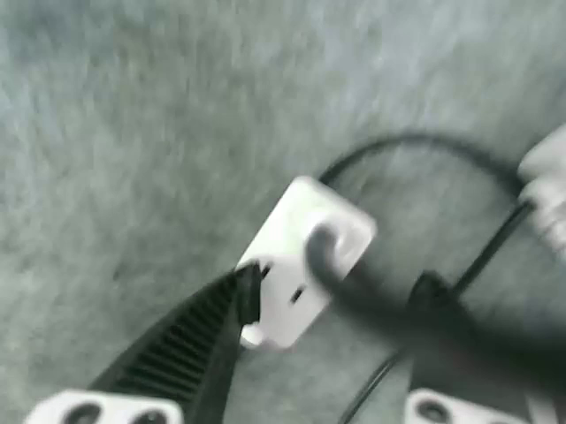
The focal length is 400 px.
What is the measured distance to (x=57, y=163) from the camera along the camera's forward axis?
0.15 m

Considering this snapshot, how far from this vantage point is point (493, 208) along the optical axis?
143 millimetres

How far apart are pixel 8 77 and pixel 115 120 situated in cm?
4.3

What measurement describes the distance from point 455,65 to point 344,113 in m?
0.04

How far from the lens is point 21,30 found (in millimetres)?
144

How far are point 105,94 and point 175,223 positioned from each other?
0.05 m

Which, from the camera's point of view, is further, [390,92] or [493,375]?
[390,92]

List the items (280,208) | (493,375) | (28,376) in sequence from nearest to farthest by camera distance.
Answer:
(493,375) < (280,208) < (28,376)

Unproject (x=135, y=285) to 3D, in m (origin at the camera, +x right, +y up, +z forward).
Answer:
(-0.058, -0.027, 0.149)

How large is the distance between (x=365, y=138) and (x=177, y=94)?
0.07m

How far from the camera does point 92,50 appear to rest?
14.4cm

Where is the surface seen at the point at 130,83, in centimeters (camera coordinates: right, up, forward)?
(-5.8, 4.6, 14.4)

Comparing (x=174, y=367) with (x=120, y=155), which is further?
(x=120, y=155)

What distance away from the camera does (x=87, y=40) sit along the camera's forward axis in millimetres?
144

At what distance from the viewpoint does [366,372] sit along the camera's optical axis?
14.9cm

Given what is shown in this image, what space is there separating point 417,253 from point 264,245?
0.185ft

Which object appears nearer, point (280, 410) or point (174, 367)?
point (174, 367)

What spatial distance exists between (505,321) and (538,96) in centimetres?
8.1

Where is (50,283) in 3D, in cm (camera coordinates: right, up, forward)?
(-9.0, -2.7, 15.0)

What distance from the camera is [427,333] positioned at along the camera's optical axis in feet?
0.31

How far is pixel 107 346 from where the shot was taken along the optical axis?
151mm

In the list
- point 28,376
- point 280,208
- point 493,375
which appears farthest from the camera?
point 28,376

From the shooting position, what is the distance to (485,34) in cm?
14.0
